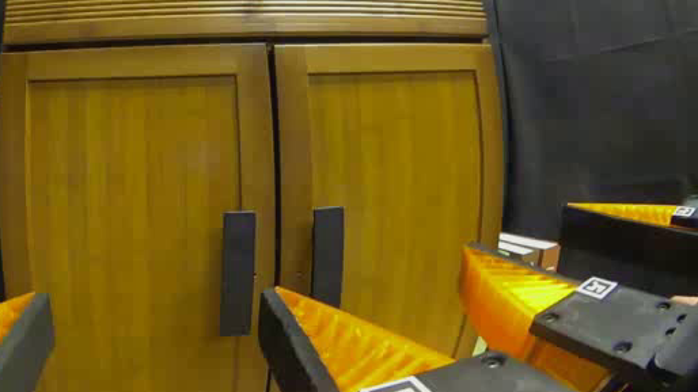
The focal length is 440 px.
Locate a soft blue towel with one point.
no soft blue towel in this image
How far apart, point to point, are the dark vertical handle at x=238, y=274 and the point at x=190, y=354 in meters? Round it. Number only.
0.14
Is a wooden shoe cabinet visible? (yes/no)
yes
